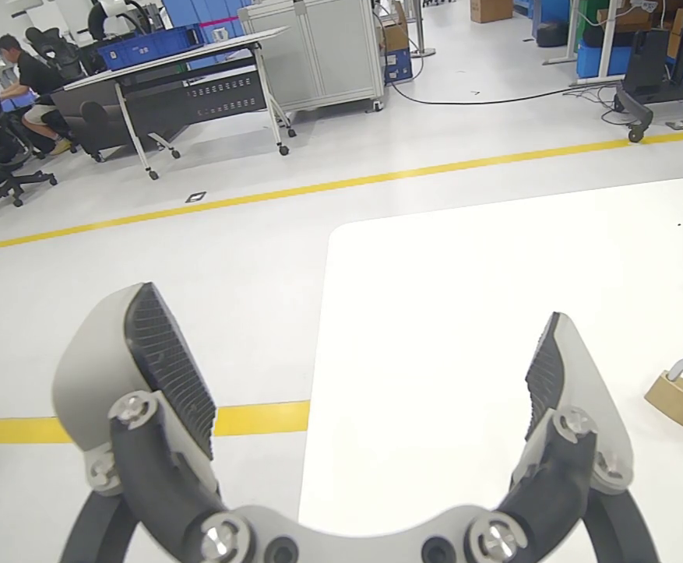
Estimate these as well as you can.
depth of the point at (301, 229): 1.982 m
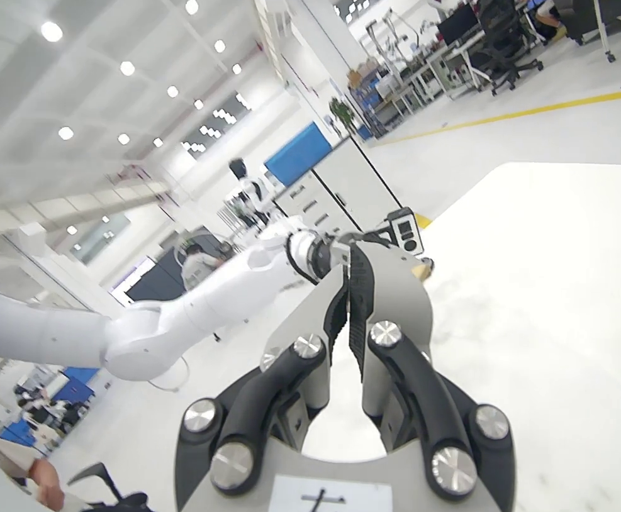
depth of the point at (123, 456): 3.048 m
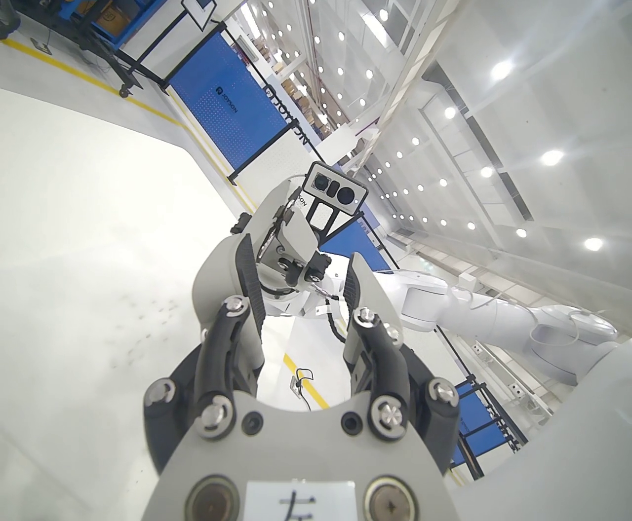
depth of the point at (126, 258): 0.307 m
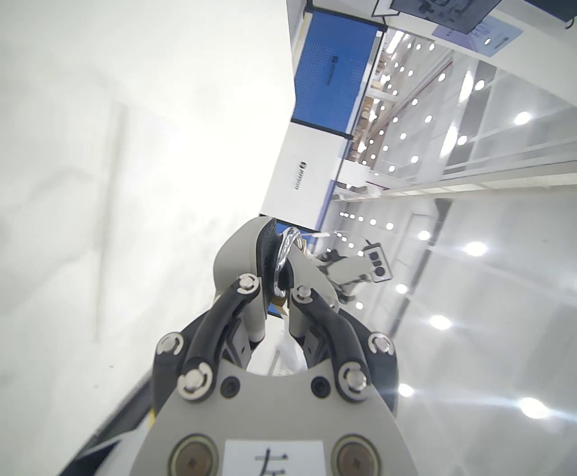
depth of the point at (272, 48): 0.334 m
